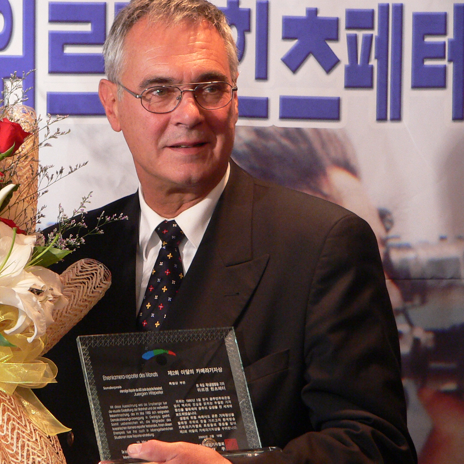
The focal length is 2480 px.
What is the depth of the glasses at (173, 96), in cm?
320.8
